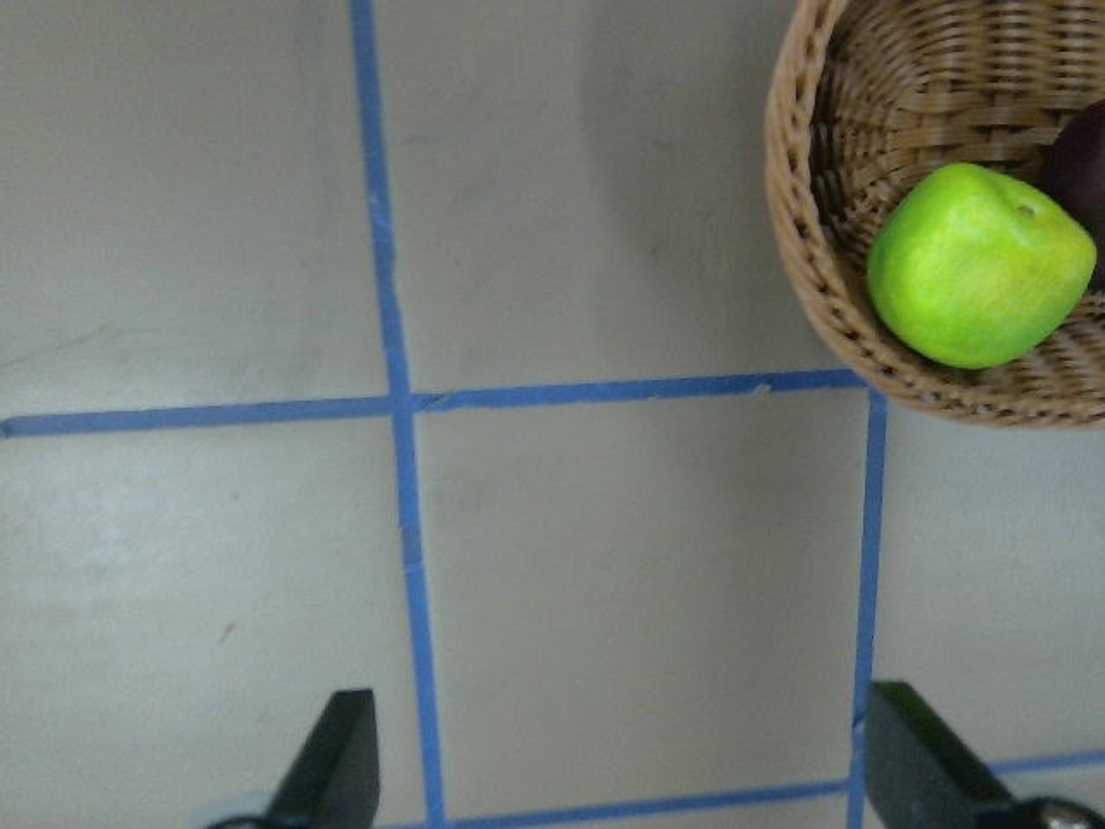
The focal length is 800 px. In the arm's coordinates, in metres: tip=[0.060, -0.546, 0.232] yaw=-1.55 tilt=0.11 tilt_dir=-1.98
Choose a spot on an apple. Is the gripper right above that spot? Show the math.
Apple: pixel (979, 266)
Going straight down, the gripper lands at: (533, 459)
Gap right in the picture ≈ 0.173 m
Gap up in the picture ≈ 0.087 m
Picture right, in the arm's axes = (cos(yaw), sin(yaw)) = (cos(-1.55), sin(-1.55)) = (0.021, -1.000)
Picture up, in the arm's axes = (-sin(yaw), cos(yaw)) = (1.000, 0.021)
Move = gap right × picture right + gap up × picture up = 0.173 × (0.021, -1.000) + 0.087 × (1.000, 0.021) = (0.091, -0.171) m
New position = tip + move = (0.060, -0.546) + (0.091, -0.171) = (0.151, -0.717) m
Length of the move = √(0.091² + (-0.171)²) = 0.194 m
Lined up (within 0.02 m)? 0.194 ≥ 0.02, so no
